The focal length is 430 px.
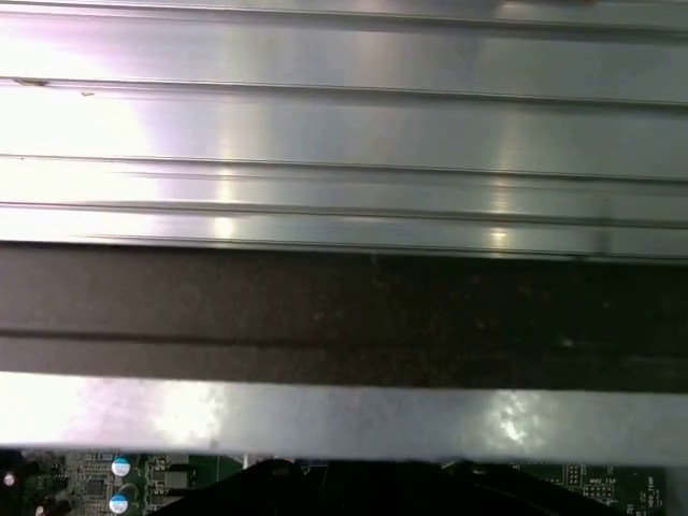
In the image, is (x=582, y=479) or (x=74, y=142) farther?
(x=74, y=142)

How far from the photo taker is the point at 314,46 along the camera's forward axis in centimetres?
21.2

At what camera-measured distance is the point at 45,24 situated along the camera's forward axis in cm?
21.1

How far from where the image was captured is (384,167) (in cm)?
21.2

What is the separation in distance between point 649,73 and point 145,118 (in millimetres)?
253

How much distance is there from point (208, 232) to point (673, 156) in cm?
23.6

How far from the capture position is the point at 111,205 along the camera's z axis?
0.213 meters

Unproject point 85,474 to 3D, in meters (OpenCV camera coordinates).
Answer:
(-0.111, 0.091, 0.181)

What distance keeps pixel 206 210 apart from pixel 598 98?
8.04 inches

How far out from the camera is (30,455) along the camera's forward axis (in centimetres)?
18.2

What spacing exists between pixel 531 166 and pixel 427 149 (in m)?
0.053

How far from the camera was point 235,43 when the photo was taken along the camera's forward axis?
212 mm

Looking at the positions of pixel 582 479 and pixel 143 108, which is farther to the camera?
pixel 143 108

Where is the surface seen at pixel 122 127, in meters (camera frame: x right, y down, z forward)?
(-0.111, -0.068, 0.211)

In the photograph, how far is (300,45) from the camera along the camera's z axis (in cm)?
21.2

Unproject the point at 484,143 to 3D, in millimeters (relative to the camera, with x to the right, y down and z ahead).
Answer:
(70, -60, 211)

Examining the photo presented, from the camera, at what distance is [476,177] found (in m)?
0.212

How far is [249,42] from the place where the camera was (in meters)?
0.212

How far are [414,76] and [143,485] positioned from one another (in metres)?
0.227

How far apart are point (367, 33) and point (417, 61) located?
0.029 m
